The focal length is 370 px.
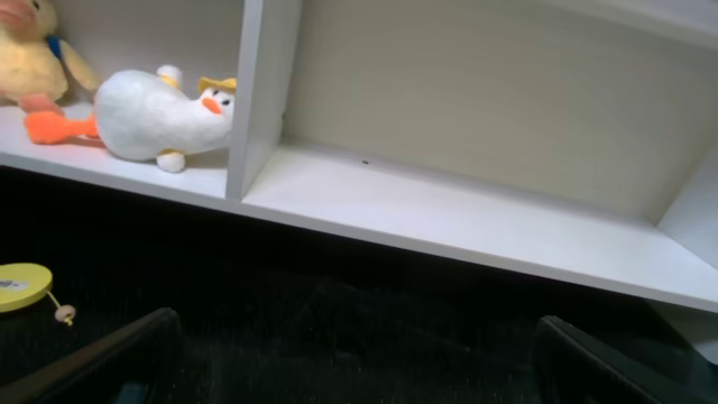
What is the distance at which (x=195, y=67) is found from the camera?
43.3 centimetres

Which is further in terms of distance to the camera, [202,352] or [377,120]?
[377,120]

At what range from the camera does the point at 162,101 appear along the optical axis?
0.294m

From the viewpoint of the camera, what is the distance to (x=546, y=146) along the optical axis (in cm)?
47.3

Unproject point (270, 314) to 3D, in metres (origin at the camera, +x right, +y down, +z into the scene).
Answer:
(-0.074, 0.094, 0.315)

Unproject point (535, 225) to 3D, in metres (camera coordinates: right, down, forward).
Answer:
(0.197, 0.021, 0.404)

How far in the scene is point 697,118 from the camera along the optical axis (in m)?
0.450

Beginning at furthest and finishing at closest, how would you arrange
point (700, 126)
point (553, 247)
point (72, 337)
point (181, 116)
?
point (700, 126) → point (553, 247) → point (181, 116) → point (72, 337)

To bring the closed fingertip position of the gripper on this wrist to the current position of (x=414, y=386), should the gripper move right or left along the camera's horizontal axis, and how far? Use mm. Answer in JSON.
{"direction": "right", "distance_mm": 44}

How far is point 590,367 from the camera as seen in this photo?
0.075 meters

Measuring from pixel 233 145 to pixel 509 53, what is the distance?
13.06 inches

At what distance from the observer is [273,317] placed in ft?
1.028

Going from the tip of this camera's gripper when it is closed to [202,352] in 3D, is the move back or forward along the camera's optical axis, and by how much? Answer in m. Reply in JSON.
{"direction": "forward", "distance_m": 0.169}

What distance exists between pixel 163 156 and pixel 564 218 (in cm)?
44.4

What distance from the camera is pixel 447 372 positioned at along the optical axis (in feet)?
0.995

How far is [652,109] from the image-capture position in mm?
447

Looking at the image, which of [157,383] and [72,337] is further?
[72,337]

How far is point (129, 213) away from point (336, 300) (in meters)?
0.244

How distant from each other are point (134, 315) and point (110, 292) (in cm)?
3.5

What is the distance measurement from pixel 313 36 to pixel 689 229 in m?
0.514

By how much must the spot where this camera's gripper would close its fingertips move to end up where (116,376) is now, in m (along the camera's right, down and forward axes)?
(-0.048, 0.003, -0.028)

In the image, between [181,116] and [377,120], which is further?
[377,120]

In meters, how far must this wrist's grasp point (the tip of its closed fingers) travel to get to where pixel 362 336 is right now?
0.234

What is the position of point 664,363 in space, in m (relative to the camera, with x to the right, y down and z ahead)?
(0.318, 0.163, 0.377)

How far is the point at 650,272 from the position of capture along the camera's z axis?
1.207 ft

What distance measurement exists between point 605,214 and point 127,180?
1.824 ft

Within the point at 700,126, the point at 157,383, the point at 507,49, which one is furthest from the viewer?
the point at 700,126
